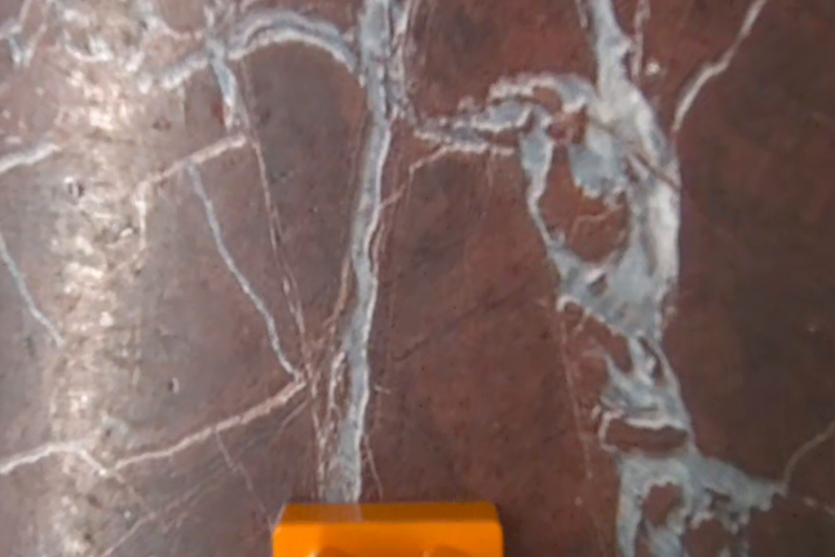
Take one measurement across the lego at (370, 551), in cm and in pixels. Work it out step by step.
Physical size ≈ 3.2 cm
Edge pixels: (273, 551), (503, 551)
Size in the image = 503 − 273 = 230 px
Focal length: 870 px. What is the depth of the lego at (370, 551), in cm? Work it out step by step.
Depth = focal length × physical size / size in the image = 870 × 3.2 / 230 = 12.1 cm
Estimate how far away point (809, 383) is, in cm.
12.4
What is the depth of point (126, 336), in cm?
13.0
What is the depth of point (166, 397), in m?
0.131
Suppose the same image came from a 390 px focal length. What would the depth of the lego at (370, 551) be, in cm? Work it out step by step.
Depth = focal length × physical size / size in the image = 390 × 3.2 / 230 = 5.4 cm
